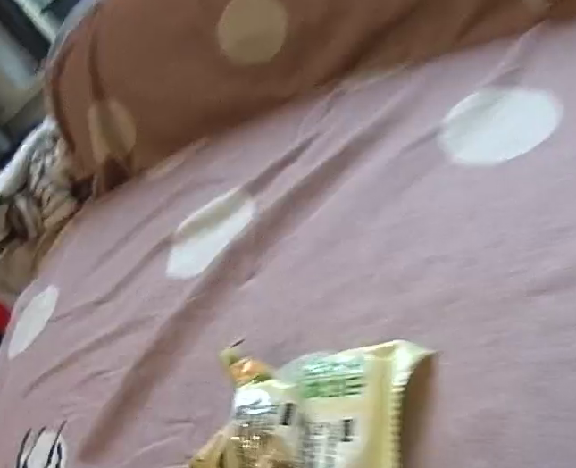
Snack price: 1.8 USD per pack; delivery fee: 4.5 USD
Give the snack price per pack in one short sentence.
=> The snack price is 1.8 USD per pack.
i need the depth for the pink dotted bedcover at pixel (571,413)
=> Maybe 15.4 centimetres.
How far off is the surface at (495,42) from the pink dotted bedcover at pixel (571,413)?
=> About 30.2 centimetres, straight-line.
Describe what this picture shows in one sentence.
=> A shiny, pale yellow wrapper with green and dark printing lies on a pink fabric with white dots, with a brown dotted fabric behind it.
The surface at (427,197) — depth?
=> Around 27.2 centimetres.
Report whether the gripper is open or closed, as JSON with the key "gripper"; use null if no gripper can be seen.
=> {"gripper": null}
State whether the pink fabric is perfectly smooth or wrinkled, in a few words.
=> Wrinkled, with creases
